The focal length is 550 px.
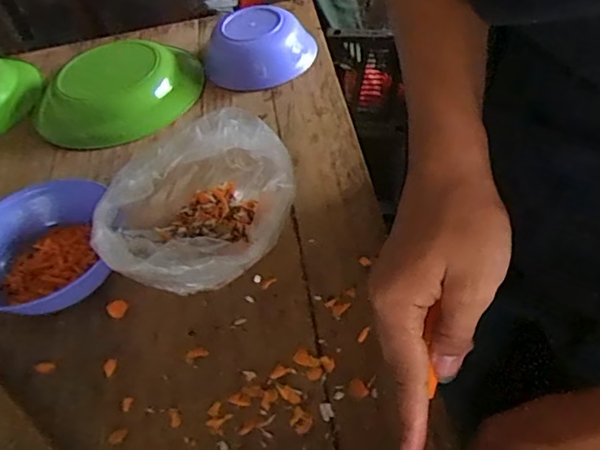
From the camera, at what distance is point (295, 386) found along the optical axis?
1.376 feet

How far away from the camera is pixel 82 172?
2.089 ft

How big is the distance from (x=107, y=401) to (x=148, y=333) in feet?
0.20

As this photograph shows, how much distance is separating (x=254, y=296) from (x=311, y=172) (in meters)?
0.15

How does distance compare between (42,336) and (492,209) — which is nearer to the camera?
(492,209)

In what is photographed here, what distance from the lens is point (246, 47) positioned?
2.291 feet

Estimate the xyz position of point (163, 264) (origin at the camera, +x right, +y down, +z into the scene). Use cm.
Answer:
(-10.4, 3.0, 43.6)

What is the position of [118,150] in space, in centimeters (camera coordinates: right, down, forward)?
(-20.6, -8.5, 66.1)

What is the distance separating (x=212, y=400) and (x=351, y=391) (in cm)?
10.6

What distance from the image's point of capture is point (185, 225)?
538 mm

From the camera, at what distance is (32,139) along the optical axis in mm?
713

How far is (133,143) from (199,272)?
275 millimetres

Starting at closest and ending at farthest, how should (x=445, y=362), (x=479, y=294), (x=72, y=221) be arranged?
(x=479, y=294) → (x=445, y=362) → (x=72, y=221)

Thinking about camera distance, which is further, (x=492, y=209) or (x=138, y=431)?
(x=138, y=431)

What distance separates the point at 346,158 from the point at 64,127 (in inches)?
13.35

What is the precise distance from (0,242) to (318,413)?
1.136 ft

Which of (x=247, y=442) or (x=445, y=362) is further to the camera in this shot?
(x=247, y=442)

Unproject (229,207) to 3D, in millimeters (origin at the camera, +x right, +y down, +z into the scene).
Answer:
(-65, -16, 537)

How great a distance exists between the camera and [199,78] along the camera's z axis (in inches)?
28.60

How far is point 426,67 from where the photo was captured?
32.1cm

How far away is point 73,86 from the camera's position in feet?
2.37

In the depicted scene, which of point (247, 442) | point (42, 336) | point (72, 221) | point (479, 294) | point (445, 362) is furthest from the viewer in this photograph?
point (72, 221)

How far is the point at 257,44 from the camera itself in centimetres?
70.0
